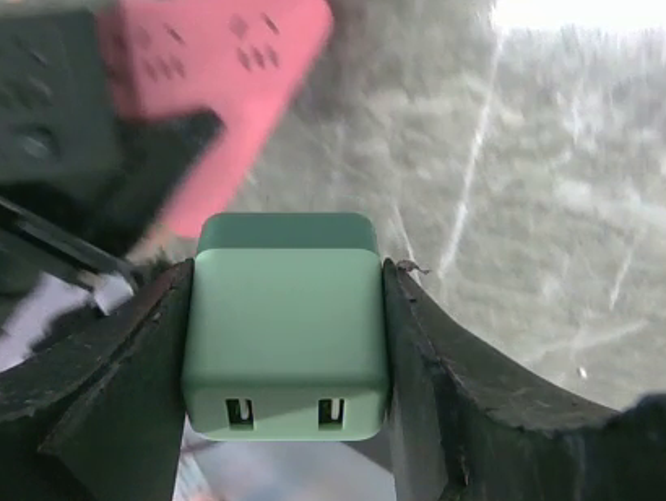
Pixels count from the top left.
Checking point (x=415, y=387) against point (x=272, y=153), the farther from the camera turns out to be point (x=272, y=153).
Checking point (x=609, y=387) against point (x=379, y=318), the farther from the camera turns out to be point (x=609, y=387).
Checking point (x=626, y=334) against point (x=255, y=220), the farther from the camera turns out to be point (x=626, y=334).
